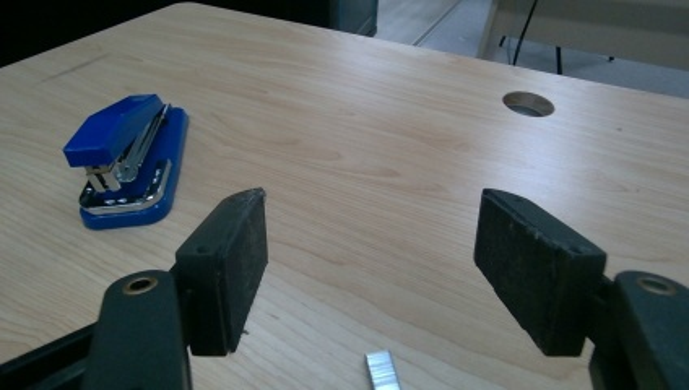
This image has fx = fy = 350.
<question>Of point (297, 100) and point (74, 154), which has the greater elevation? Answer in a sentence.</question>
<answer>The one that's higher is point (74, 154).</answer>
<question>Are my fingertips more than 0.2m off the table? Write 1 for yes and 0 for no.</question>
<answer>0.</answer>
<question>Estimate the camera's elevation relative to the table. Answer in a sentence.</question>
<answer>The camera is 0.182m above the table.</answer>
